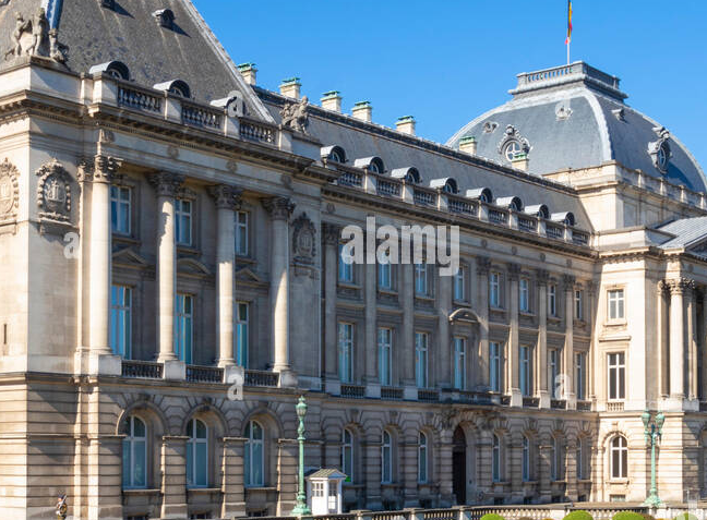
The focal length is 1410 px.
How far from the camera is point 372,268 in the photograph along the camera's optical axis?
71.0 m

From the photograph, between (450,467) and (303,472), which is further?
(450,467)

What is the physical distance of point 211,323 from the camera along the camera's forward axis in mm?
58460

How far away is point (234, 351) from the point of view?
5893cm

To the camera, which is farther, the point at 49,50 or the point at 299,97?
the point at 299,97

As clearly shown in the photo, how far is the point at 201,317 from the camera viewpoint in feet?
191

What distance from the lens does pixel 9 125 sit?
2090 inches

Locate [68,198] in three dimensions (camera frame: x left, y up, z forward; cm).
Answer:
(1065, 227, 5321)

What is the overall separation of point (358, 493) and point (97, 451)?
19188 millimetres

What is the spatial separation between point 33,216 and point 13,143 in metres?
2.93

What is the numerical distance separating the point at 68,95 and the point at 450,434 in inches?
1215

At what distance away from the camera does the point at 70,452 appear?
52235 millimetres

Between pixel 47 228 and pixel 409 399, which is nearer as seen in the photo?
pixel 47 228

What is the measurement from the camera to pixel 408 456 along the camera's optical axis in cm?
7158

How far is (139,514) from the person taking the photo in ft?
177

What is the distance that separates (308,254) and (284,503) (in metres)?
11.4

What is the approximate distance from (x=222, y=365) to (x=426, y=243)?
2033cm

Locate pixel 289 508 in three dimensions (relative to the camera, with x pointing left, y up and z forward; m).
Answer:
(2.71, -10.56, 59.80)

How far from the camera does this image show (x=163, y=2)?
205ft

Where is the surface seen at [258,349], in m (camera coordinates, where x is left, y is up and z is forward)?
(4.09, -3.84, 60.65)

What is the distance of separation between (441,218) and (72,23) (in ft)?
84.7
